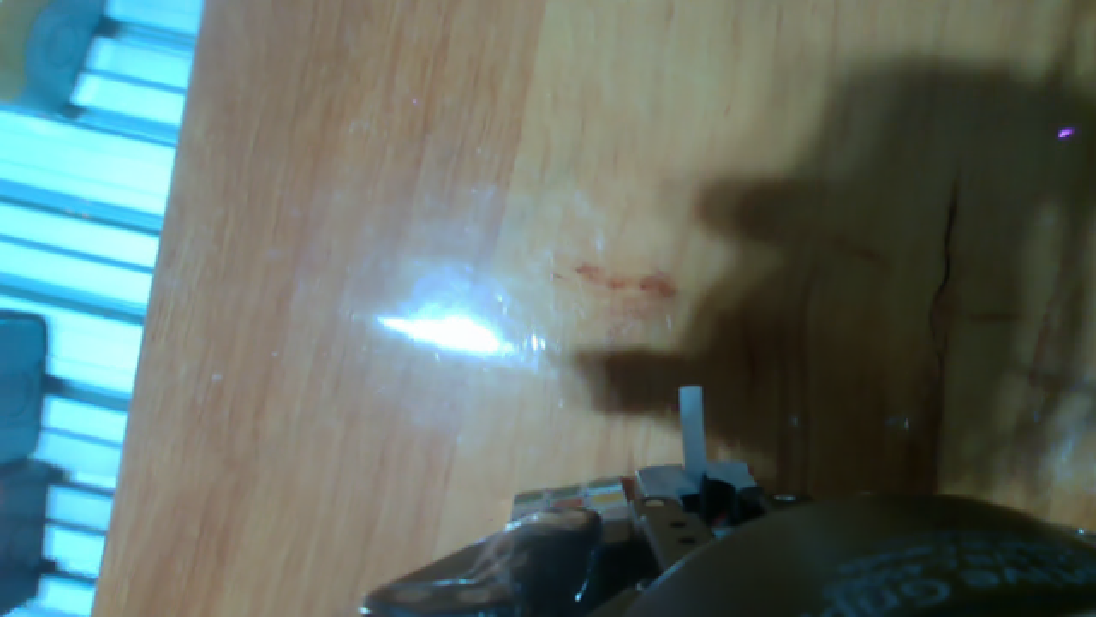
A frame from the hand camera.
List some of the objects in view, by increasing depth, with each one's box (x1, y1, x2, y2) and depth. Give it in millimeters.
- dark grey plastic part: [15, 0, 104, 113]; 365 mm
- dark grey plastic part: [0, 310, 48, 466]; 381 mm
- dark grey plastic part: [0, 461, 62, 614]; 387 mm
- white slatted rack: [0, 0, 202, 617]; 388 mm

